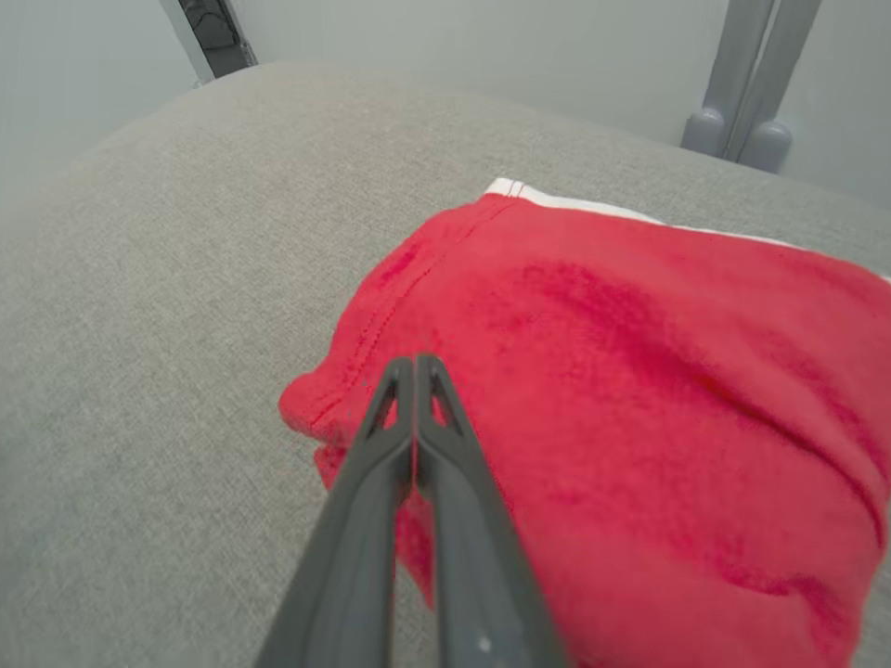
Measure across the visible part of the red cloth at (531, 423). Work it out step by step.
True size ≈ 15.3 cm
Edge pixels: (302, 376), (888, 497)
Size in pixels = √((888 - 302)² + (497 - 376)²) = 598 px
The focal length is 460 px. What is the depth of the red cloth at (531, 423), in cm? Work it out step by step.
Distance from the camera = focal length · true size / size in pixels = 460 · 15.3 / 598 = 11.8 cm
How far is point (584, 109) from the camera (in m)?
0.608
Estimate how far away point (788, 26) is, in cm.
40.6
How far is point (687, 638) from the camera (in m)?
0.085
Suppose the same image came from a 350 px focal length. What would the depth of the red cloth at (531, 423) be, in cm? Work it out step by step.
Distance from the camera = focal length · true size / size in pixels = 350 · 15.3 / 598 = 9.0 cm
